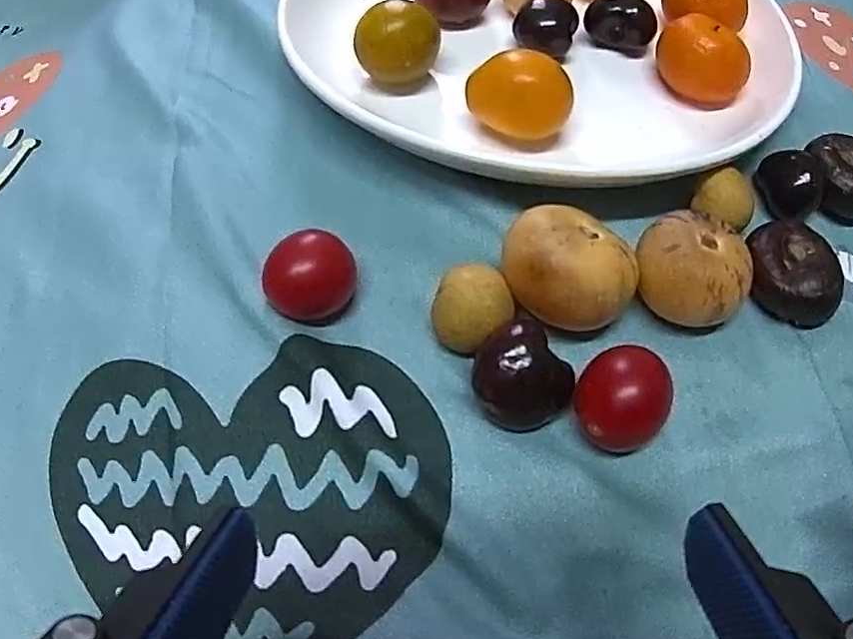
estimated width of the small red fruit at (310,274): 3.2cm
